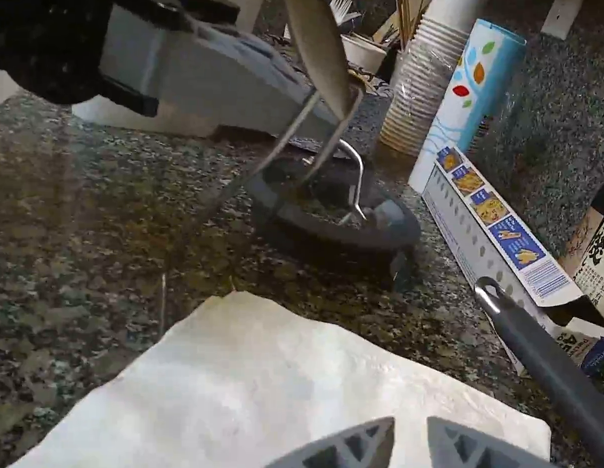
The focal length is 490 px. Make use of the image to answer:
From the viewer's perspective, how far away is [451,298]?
1.277ft

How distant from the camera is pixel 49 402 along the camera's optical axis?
21.0 cm

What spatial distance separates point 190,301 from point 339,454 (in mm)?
216

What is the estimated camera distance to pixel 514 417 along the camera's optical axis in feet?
0.652

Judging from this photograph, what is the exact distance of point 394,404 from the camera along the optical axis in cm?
19.2

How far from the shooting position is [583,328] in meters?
0.288

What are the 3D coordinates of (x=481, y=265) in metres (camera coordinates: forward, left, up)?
(0.398, -0.150, -0.024)

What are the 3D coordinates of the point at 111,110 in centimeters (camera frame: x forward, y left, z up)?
(48.6, 18.0, 11.6)

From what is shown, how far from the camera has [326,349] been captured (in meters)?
0.216

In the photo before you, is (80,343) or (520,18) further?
(520,18)

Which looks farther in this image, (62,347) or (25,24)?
(62,347)

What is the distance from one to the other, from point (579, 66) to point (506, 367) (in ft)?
1.560

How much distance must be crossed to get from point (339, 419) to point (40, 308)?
168 millimetres

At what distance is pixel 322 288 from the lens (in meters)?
0.348

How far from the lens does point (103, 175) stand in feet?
1.321

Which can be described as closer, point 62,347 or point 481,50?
point 62,347

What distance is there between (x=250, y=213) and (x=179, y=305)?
0.386ft

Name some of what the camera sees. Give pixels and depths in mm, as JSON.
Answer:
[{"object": "grey handle", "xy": [564, 389], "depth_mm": 215}]
